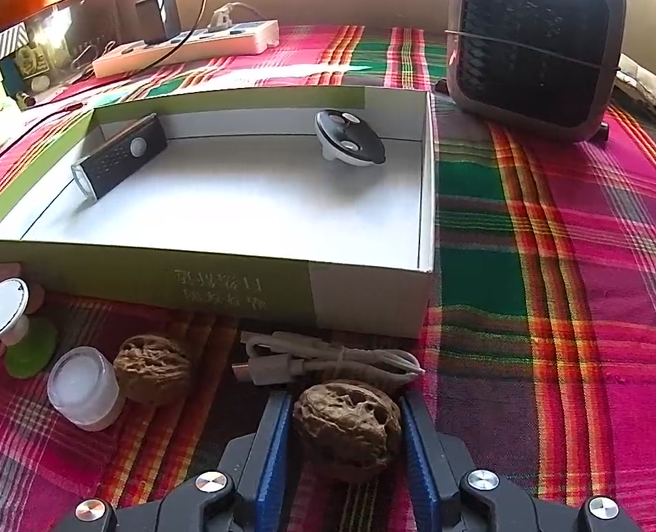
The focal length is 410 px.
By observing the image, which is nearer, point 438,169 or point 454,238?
point 454,238

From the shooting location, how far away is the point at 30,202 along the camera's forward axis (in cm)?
21.0

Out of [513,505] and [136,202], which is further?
[136,202]

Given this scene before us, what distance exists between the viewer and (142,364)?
0.118 metres

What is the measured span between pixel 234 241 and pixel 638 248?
0.683ft

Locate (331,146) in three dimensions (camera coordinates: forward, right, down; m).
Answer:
(0.204, 0.002, -0.062)

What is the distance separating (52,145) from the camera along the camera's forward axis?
0.222m

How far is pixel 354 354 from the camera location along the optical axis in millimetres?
129

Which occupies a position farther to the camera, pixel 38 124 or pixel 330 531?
pixel 38 124

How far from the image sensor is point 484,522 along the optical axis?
0.213ft

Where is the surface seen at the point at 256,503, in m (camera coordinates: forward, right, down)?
(0.071, -0.015, 0.047)

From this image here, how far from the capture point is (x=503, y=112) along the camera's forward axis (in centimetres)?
24.7

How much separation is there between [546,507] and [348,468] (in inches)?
2.11

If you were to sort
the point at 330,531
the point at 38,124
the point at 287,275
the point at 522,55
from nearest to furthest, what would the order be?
1. the point at 330,531
2. the point at 287,275
3. the point at 522,55
4. the point at 38,124

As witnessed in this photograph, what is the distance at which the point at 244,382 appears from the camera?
0.447 ft

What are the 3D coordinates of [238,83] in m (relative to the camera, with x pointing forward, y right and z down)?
(0.337, -0.081, -0.167)

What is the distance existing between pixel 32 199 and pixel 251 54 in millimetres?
300

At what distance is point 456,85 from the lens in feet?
0.841

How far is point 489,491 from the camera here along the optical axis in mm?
69

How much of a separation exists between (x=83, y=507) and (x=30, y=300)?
0.460 feet

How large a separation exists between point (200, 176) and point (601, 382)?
0.748 ft

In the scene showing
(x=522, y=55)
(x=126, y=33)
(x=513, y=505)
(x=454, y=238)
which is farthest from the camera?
(x=126, y=33)

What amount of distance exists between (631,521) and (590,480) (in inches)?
2.22
